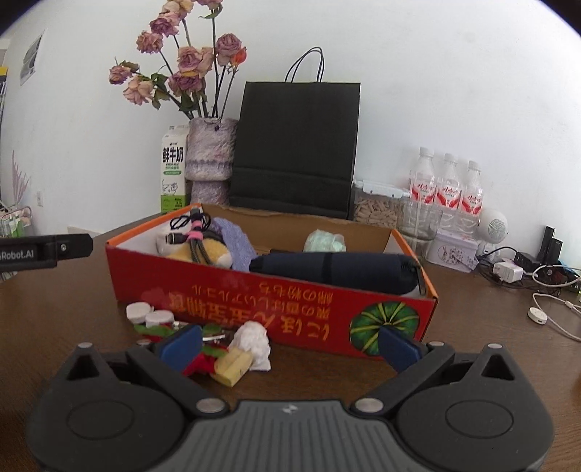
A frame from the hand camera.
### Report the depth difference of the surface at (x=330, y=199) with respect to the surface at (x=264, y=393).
336 mm

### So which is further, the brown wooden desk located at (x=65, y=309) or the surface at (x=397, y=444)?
the brown wooden desk located at (x=65, y=309)

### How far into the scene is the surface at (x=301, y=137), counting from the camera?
502 mm

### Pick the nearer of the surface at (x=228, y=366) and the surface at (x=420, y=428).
the surface at (x=420, y=428)

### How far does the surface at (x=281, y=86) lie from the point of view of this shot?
479 mm

